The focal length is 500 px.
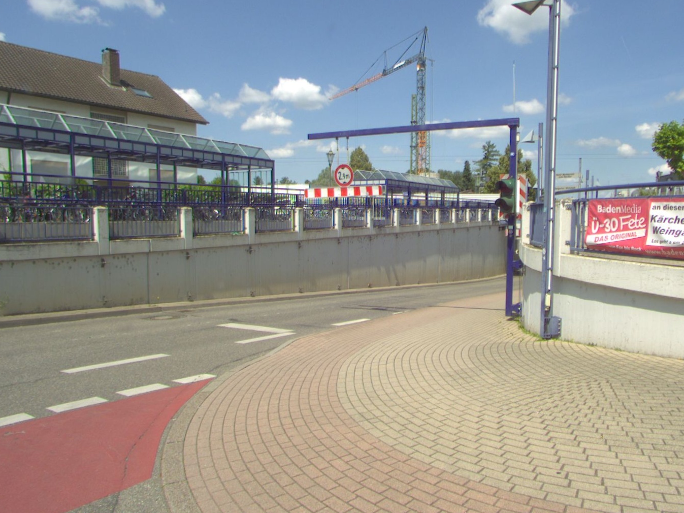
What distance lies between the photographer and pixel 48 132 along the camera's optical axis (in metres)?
14.3

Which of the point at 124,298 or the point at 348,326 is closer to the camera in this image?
the point at 348,326

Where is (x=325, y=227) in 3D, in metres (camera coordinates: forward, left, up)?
(20.69, 0.67, 1.16)

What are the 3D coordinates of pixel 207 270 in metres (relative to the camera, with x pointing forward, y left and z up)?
(15.83, 4.15, -0.43)

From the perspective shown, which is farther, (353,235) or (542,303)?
(353,235)

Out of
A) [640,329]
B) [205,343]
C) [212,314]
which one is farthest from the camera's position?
[212,314]

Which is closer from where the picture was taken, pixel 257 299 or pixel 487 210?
pixel 257 299

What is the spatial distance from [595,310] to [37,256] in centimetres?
1157

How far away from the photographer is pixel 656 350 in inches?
231

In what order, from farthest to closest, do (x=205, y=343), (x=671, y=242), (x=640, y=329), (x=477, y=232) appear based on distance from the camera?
1. (x=477, y=232)
2. (x=205, y=343)
3. (x=640, y=329)
4. (x=671, y=242)

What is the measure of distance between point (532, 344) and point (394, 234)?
1815 centimetres

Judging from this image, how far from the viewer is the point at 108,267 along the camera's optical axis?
13227 millimetres

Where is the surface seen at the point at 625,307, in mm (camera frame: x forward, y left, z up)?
(6297, -3711, -640)

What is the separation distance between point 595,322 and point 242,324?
25.0 ft

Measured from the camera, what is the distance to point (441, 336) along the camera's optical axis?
29.5 ft

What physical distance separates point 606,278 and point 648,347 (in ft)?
3.28

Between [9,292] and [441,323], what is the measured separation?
956 centimetres

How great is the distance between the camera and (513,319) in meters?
12.0

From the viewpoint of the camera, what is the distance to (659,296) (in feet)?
18.8

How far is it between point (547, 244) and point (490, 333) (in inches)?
95.4

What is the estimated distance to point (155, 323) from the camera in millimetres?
11655

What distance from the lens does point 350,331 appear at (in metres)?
9.91

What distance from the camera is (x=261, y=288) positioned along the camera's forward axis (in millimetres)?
17767
